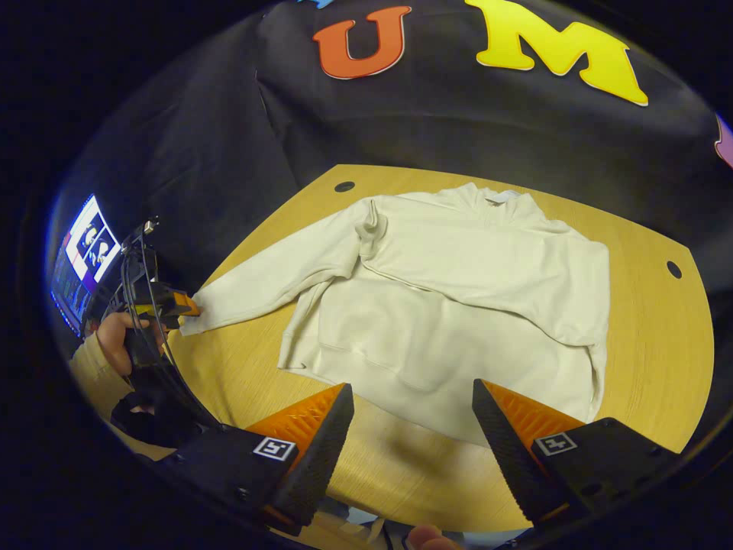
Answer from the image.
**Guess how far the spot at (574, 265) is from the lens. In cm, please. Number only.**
29.3

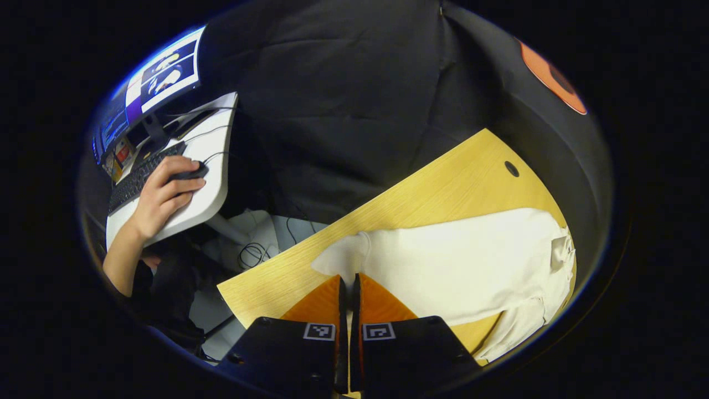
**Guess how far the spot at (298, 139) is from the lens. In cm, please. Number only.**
70.9

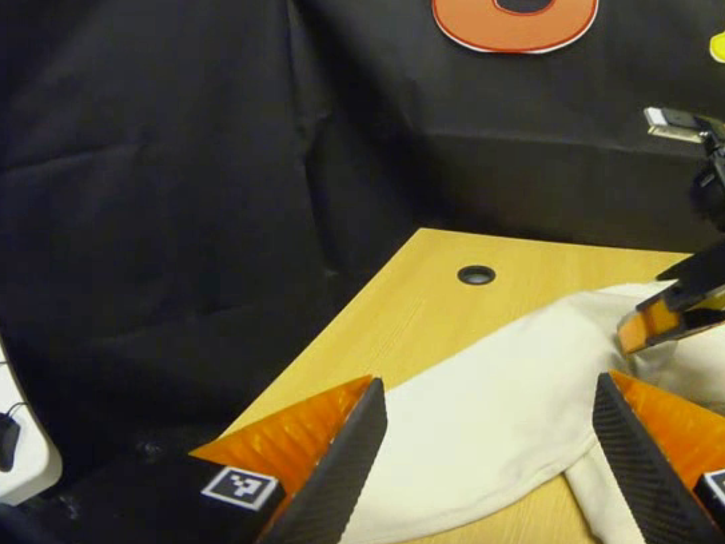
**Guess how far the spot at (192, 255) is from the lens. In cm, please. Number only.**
81.9

